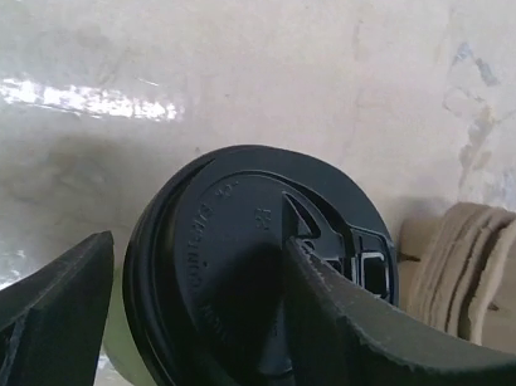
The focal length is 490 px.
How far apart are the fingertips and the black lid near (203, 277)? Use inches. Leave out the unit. 0.6
